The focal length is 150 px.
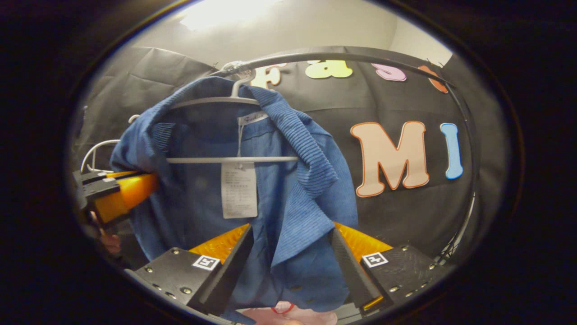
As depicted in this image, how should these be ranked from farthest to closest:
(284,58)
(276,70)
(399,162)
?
(276,70)
(399,162)
(284,58)

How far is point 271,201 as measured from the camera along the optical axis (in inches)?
7.26

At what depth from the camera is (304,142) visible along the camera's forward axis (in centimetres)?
13.4

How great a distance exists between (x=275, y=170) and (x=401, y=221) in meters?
0.591

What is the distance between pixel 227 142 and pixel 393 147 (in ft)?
1.814

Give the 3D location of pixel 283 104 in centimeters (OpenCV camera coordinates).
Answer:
(-0.8, -8.7, 16.4)

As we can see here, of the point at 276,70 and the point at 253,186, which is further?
the point at 276,70

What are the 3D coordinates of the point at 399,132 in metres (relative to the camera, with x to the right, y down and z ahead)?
(0.440, -0.155, 0.436)

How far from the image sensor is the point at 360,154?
48.8cm

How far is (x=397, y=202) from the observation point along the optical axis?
17.26 inches

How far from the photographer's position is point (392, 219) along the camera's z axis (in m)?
0.435

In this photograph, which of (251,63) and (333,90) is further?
(333,90)

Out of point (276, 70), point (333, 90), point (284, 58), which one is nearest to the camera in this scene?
point (284, 58)

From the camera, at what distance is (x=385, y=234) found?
0.436 meters

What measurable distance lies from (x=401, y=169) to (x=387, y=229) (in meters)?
0.281

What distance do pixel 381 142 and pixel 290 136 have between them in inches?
18.70

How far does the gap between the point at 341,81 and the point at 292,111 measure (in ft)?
1.954

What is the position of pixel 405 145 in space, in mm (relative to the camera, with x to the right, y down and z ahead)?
(458, -94, 427)

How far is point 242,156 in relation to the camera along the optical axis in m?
0.189

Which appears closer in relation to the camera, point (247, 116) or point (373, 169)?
point (247, 116)

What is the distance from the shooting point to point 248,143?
0.191 m

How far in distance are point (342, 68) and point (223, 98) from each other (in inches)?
27.60

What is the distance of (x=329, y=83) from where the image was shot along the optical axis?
55.1 cm
